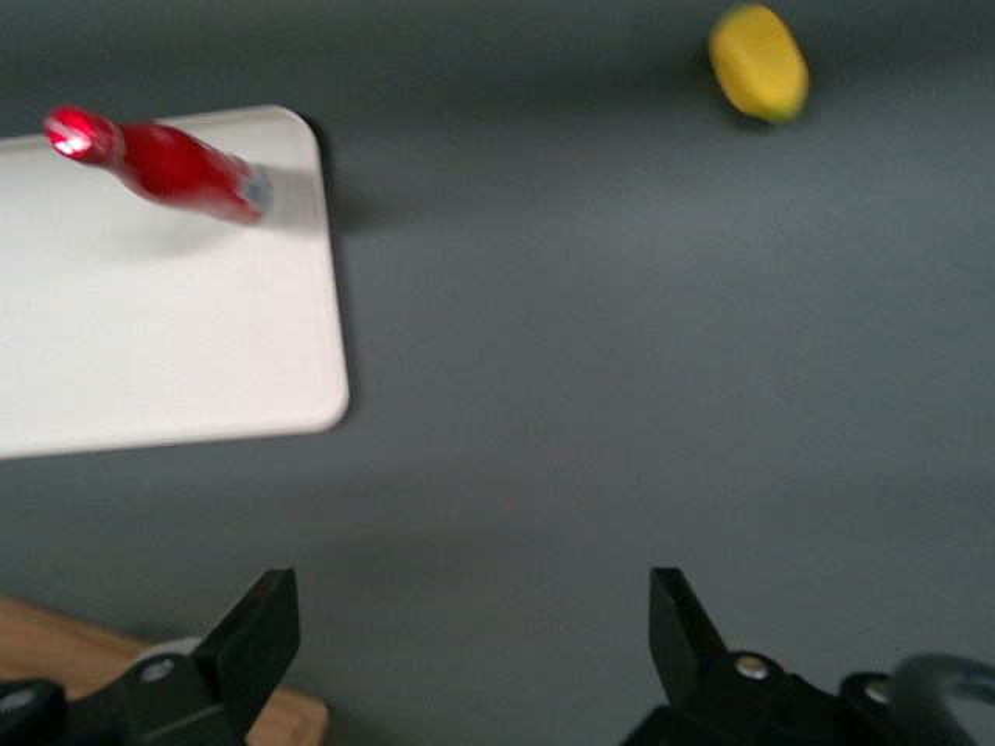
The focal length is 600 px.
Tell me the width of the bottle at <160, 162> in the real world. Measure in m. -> 0.048
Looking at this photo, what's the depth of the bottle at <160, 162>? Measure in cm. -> 37.8
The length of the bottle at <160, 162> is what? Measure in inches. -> 6.6
